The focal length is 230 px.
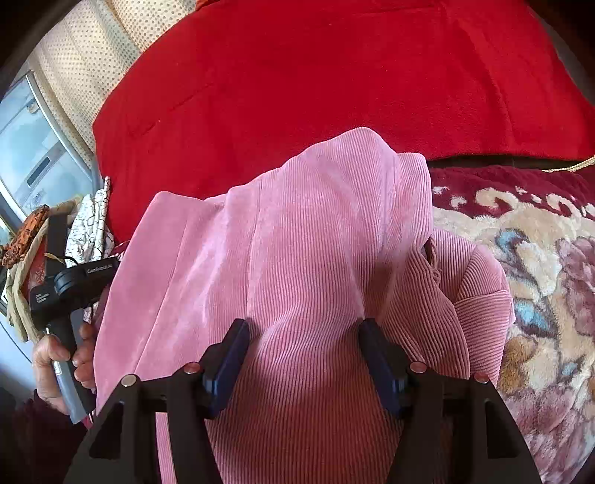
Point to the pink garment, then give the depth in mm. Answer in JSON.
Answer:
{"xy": [297, 242], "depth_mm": 126}

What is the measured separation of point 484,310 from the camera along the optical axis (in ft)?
0.255

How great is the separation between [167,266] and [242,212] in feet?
0.262

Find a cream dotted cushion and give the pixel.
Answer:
[81, 56]

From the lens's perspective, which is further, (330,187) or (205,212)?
(205,212)

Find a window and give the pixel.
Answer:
(29, 149)

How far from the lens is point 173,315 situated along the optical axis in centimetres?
14.3

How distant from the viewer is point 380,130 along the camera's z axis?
0.246 m

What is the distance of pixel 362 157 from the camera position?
132 mm

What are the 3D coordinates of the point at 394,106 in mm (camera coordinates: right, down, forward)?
(120, -201, 227)

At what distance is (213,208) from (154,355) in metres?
0.133

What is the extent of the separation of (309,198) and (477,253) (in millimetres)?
105

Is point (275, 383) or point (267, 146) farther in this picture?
point (267, 146)

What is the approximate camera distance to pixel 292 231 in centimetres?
13.1

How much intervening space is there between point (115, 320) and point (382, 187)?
221mm

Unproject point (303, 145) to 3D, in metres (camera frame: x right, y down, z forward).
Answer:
(0.003, -0.165, 0.293)

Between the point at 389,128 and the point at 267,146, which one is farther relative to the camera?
the point at 267,146

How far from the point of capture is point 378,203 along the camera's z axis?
121 mm

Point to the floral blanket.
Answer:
[539, 261]

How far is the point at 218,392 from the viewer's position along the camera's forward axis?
0.066 meters

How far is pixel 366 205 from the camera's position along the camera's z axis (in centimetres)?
12.4
